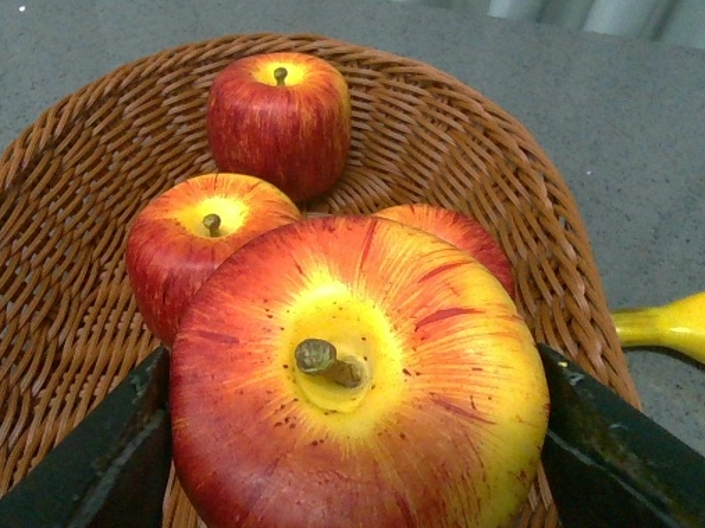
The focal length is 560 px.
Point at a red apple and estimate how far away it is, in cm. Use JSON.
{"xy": [187, 231], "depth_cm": 19.6}
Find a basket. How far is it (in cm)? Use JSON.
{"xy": [4, 328], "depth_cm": 21.5}
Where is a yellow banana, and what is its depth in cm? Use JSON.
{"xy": [694, 325], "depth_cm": 23.7}
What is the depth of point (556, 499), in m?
0.084
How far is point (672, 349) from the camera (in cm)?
25.3
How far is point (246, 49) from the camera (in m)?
0.302
